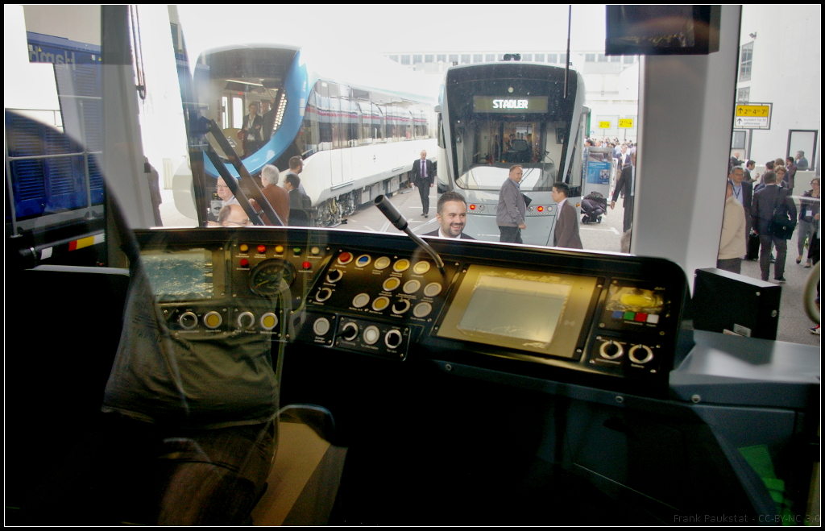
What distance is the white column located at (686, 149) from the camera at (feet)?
It's 4.8 ft away.

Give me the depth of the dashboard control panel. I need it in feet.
Roughly 4.6 ft from the viewpoint.

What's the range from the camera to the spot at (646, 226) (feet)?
It's 5.1 ft away.

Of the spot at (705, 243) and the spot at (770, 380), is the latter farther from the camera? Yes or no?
No

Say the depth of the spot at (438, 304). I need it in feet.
The camera is 4.6 ft from the spot at (438, 304).

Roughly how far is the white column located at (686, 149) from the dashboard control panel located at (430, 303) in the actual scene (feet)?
That's roughly 2.2 ft.

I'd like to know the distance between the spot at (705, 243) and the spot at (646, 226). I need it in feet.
The distance is about 0.4 ft.

